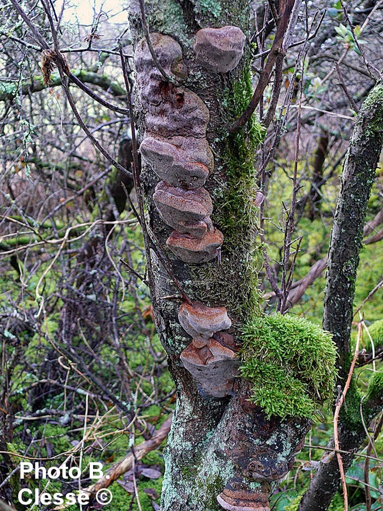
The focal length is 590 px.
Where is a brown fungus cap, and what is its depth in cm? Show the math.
Location: (178, 159)
Edges: (140, 145), (210, 170)
Apparent size = √((210 − 140)² + (170 − 145)²) = 74 px
True size ≈ 7.4 cm
Distance from the camera = focal length × true size ÷ apparent size = 590 × 7.4 ÷ 74 = 59.0 cm
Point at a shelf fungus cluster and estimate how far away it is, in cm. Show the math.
Location: (177, 151)
Edges: (154, 33), (198, 263)
Apparent size = √((198 − 154)² + (263 − 33)²) = 234 px
True size ≈ 23.8 cm
Distance from the camera = focal length × true size ÷ apparent size = 590 × 23.8 ÷ 234 = 60.0 cm
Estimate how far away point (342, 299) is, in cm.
85.4
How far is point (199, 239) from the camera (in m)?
0.626
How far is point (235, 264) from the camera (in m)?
0.677
